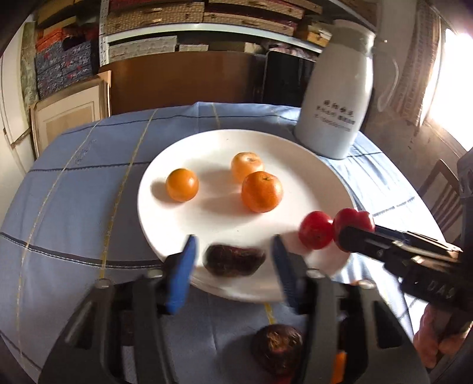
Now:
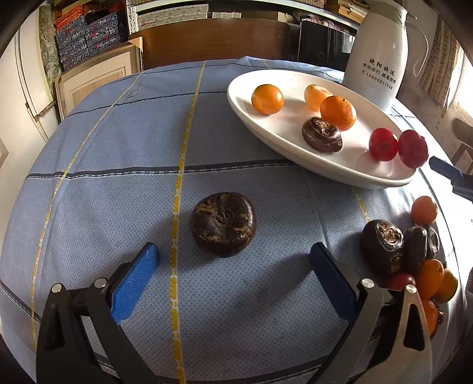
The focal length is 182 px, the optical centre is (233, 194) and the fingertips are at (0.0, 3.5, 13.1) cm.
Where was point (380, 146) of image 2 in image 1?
[311, 235]
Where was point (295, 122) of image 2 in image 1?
[210, 208]
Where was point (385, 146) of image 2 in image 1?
[316, 235]
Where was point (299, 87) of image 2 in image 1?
[233, 149]
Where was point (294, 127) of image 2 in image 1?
[207, 215]
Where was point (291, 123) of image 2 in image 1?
[205, 211]
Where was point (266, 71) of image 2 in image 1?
[196, 137]
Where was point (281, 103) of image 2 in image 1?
[194, 188]
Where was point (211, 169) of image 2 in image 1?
[125, 267]
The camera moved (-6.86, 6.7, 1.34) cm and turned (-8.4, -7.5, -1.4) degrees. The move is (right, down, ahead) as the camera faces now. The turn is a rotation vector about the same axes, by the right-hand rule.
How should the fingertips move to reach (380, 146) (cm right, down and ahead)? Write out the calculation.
In image 1: (311, 235)
Lens distortion: too large to triangulate
Depth: about 14.3 cm
Right of the camera: about 15.8 cm
Down from the camera: about -5.2 cm
Offset = (right, down, depth) - fingertips = (15.8, -5.2, 14.3) - (0.0, 3.5, 13.1) = (15.8, -8.7, 1.2) cm
Between the fingers? no
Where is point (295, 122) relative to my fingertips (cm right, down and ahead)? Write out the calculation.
In image 1: (210, 208)
Lens distortion: too large to triangulate
Depth: about 19.0 cm
Right of the camera: about 7.1 cm
Down from the camera: about -8.3 cm
Offset = (right, down, depth) - fingertips = (7.1, -8.3, 19.0) - (0.0, 3.5, 13.1) = (7.1, -11.8, 5.9) cm
Between the fingers? no
